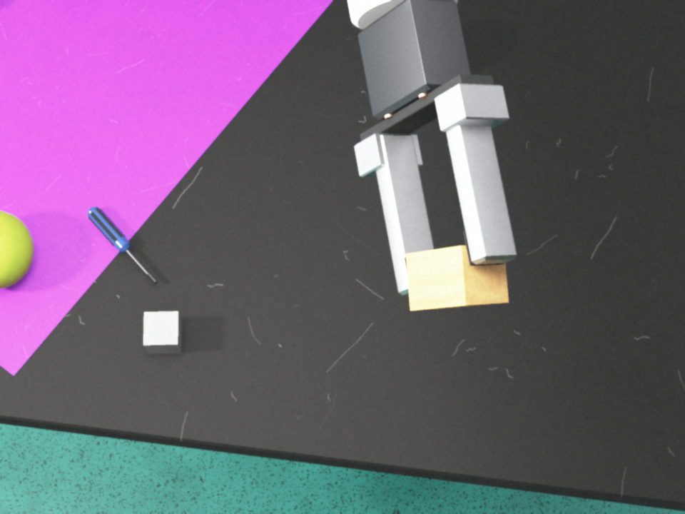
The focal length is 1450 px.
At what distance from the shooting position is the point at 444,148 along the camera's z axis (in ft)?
4.029

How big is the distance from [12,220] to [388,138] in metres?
0.428

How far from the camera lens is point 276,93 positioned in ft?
4.084

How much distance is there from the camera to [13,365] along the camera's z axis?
1169mm

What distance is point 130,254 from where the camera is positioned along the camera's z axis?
119.0 cm

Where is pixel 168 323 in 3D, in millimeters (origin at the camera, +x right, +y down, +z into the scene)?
(-139, 52, 1152)

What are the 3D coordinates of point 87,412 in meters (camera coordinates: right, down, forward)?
(-0.203, 0.124, 1.157)

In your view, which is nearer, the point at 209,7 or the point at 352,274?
the point at 352,274

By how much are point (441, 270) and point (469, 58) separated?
1.627 feet

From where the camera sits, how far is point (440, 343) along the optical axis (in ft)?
3.852

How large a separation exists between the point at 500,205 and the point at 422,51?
0.097 metres

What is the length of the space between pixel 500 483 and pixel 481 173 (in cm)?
43.0

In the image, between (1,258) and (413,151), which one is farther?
(1,258)

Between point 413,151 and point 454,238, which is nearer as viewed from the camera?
point 413,151

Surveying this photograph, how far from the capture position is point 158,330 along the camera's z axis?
115.0 cm

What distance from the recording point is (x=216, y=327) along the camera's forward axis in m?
1.179

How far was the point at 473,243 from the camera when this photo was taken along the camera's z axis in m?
0.777
